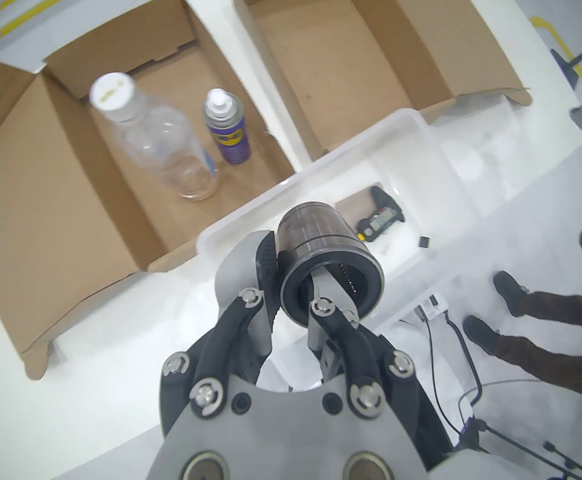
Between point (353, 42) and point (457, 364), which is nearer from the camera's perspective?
point (353, 42)

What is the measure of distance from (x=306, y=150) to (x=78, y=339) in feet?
1.441

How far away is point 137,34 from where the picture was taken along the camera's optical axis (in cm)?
27.5

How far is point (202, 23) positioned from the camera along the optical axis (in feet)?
0.876

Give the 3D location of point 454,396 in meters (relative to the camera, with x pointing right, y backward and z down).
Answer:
(0.587, -0.713, 0.513)

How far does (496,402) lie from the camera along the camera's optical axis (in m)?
1.048

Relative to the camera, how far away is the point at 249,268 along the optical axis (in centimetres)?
10.9

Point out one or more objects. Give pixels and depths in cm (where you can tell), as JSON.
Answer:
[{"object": "clear plastic bin", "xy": [253, 209]}, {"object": "blue spray can", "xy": [228, 129], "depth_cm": 23.5}, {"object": "clear bottle", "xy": [153, 137]}, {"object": "dark metal cylindrical bearing", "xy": [318, 240], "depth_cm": 11.8}]

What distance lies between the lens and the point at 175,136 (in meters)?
0.184

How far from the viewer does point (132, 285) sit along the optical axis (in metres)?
0.307

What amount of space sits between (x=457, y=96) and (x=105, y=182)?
0.493 metres

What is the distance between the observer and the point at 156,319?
1.009 feet

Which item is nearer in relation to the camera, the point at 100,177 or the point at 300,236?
the point at 300,236

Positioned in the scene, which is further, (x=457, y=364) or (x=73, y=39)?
(x=457, y=364)

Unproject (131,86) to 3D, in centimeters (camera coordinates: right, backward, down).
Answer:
(-10.5, -13.8, -11.0)

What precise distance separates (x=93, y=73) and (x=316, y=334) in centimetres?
45.2

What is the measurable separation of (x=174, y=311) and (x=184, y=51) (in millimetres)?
402

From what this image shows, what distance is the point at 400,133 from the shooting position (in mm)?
274
